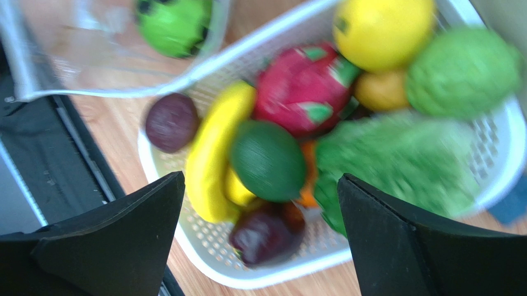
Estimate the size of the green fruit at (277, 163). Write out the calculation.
Actual span: about 7.2 cm
Opposite edges: (231, 149), (305, 173)
Apparent span = sqrt((305 - 231)^2 + (173 - 149)^2) = 78 px
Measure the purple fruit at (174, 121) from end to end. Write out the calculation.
Actual span: about 5.7 cm
Opposite edges: (148, 137), (196, 108)
Apparent span = sqrt((196 - 148)^2 + (137 - 108)^2) = 56 px
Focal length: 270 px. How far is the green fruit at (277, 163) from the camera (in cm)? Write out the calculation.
Depth = focal length * actual span / apparent span = 270 * 7.2 / 78 = 24.9 cm
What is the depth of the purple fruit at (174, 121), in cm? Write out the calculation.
Depth = focal length * actual span / apparent span = 270 * 5.7 / 56 = 27.5 cm
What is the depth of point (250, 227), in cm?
26.4
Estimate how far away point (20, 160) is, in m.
0.439
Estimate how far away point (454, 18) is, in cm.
23.0
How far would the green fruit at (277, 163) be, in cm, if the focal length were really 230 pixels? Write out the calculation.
Depth = focal length * actual span / apparent span = 230 * 7.2 / 78 = 21.2 cm
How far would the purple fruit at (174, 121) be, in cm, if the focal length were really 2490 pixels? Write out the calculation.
Depth = focal length * actual span / apparent span = 2490 * 5.7 / 56 = 253.4 cm
